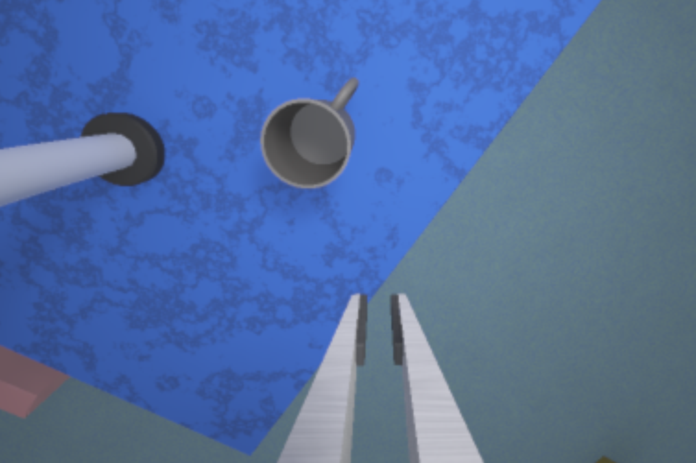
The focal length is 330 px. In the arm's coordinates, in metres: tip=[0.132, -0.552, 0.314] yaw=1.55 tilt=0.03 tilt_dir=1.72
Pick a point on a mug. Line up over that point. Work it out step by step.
Mug: at (311, 139)
Going straight down, the gripper lands at: (371, 152)
Error right in the image ≈ -0.076 m
Error up in the image ≈ 0.017 m
Image right, in the arm's axes = (cos(yaw), sin(yaw)) = (cos(1.55), sin(1.55)) = (0.021, 1.000)
Image up, in the arm's axes = (-sin(yaw), cos(yaw)) = (-1.000, 0.021)
Move = error right × image right + error up × image up = -0.076 × (0.021, 1.000) + 0.017 × (-1.000, 0.021) = (-0.019, -0.076) m
Target = tip + move = (0.132, -0.552) + (-0.019, -0.076) = (0.113, -0.628) m
Length of the move = √((-0.019)² + (-0.076)²) = 0.078 m
Lined up before the move (within 0.02 m)? 0.078 ≥ 0.02, so no
